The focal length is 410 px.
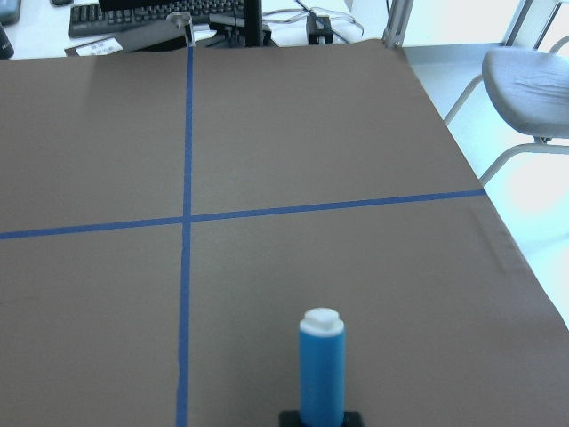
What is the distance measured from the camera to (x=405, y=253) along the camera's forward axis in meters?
0.522

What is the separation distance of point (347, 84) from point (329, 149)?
0.733 feet

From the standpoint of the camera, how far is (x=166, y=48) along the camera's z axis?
876 millimetres

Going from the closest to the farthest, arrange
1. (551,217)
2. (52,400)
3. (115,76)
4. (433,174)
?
1. (52,400)
2. (433,174)
3. (115,76)
4. (551,217)

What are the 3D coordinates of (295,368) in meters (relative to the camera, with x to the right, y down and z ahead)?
(0.011, 0.157, 0.411)

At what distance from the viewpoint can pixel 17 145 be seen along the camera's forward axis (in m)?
0.646

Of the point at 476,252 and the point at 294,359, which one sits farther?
the point at 476,252

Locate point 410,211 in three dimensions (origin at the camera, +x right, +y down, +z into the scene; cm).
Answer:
(17.7, -0.1, 57.7)

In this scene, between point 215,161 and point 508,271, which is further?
point 215,161

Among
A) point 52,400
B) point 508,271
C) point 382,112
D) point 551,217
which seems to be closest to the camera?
point 52,400

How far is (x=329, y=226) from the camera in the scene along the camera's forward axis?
1.805 ft

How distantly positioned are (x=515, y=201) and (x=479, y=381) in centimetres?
159.6

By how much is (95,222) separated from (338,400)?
0.453 metres

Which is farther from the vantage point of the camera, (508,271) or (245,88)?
(245,88)

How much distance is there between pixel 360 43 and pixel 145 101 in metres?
0.516

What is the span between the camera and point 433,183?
621 millimetres

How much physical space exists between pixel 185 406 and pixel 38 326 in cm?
18.3

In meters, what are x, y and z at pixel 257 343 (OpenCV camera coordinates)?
(-0.029, 0.137, 0.428)

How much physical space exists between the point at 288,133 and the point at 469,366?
1.451 ft

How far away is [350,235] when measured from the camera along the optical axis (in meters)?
0.541

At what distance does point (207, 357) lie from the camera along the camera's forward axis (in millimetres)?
415

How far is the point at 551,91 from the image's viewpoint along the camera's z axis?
4.273ft

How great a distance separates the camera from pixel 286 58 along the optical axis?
0.891 m
